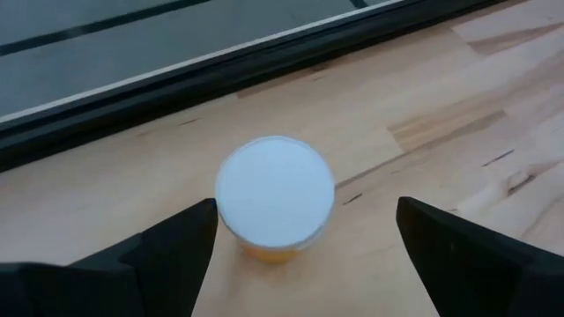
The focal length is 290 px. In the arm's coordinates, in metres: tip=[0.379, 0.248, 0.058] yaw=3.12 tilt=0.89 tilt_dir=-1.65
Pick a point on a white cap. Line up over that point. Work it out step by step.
White cap: at (275, 198)
Where the gripper would land: (310, 211)
Error right in the picture ≈ -0.014 m
Error up in the picture ≈ 0.003 m
Picture right, in the arm's axes = (cos(yaw), sin(yaw)) = (cos(3.12), sin(3.12)) = (-1.000, 0.022)
Picture up, in the arm's axes = (-sin(yaw), cos(yaw)) = (-0.022, -1.000)
Move = error right · picture right + error up · picture up = -0.014 · (-1.000, 0.022) + 0.003 · (-0.022, -1.000) = (0.014, -0.003) m
New position = tip + move = (0.379, 0.248) + (0.014, -0.003) = (0.393, 0.245) m
Distance to move = √(0.014² + (-0.003)²) = 0.014 m
Lined up before moving (within 0.02 m)? 0.014 < 0.02, so yes
